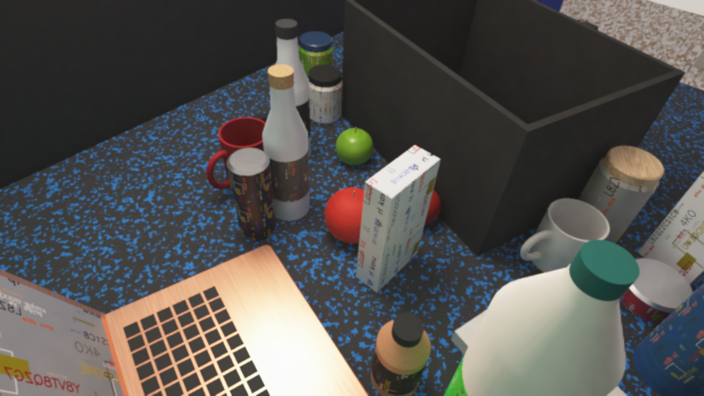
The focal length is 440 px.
Guess how far the can seen at (x=656, y=291) is from the lens.
a: 14.2 centimeters
b: 28.2 centimeters
c: 56.2 centimeters
c
For this image, determine the depth of the bottle seen at (x=287, y=147).
a: 56.6 centimeters
b: 27.0 centimeters
a
Need the camera-distance difference: the point at (x=462, y=331) minus the point at (x=49, y=317).
a: 94.5 centimeters
b: 43.1 centimeters
c: 8.9 centimeters
d: 19.6 centimeters
c
